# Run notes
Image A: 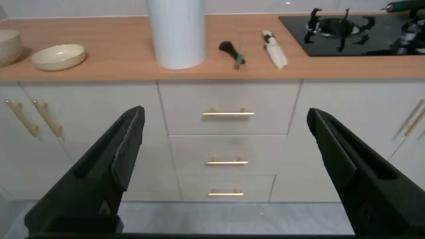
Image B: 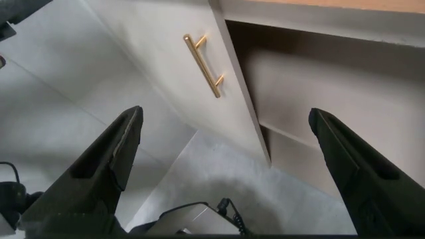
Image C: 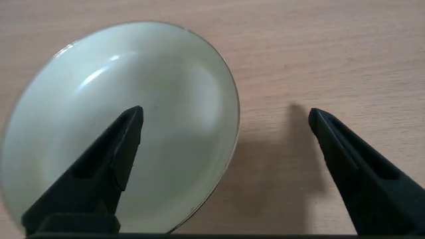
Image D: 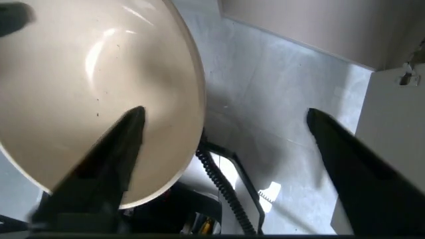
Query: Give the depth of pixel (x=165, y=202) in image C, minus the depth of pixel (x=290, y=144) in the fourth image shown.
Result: -49.6 centimetres
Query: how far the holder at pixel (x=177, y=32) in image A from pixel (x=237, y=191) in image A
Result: about 67.1 centimetres
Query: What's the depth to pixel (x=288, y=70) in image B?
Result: about 59.7 centimetres
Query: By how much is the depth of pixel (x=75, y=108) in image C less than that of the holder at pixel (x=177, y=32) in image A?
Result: 32.1 centimetres
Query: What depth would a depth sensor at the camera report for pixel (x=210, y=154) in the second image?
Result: about 105.0 centimetres
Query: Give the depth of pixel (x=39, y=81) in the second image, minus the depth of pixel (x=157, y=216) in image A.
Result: -49.8 centimetres
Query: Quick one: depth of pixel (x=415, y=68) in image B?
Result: about 48.9 centimetres
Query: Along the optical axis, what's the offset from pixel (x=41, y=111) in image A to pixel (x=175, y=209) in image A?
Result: about 37.9 centimetres
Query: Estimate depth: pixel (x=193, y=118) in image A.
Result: about 65.1 centimetres
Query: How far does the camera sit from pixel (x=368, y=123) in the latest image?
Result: about 47.2 centimetres
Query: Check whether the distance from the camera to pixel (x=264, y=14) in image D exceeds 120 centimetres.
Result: no
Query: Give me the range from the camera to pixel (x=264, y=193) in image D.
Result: about 68.7 centimetres
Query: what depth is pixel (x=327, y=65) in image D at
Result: about 57.6 centimetres
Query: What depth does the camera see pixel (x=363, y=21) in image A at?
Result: about 78.8 centimetres
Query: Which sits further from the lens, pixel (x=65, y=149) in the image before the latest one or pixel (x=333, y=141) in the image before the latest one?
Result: pixel (x=65, y=149) in the image before the latest one
